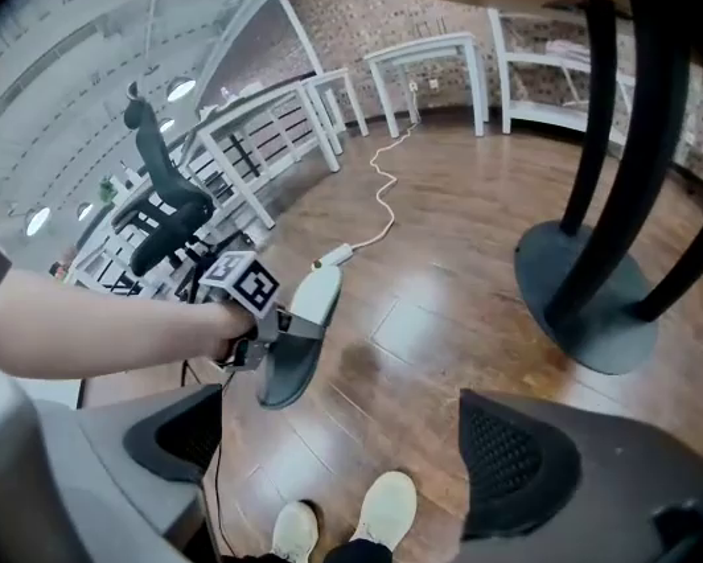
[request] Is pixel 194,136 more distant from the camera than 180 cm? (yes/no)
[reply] No
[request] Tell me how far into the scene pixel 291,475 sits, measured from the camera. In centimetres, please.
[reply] 45 cm.
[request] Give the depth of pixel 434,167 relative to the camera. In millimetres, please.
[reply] It's 1194 mm away.
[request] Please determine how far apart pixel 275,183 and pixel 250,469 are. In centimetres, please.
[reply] 261 cm or so.
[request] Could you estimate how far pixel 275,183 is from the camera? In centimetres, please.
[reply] It's about 221 cm away.
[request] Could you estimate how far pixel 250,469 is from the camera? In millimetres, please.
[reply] It's about 483 mm away.
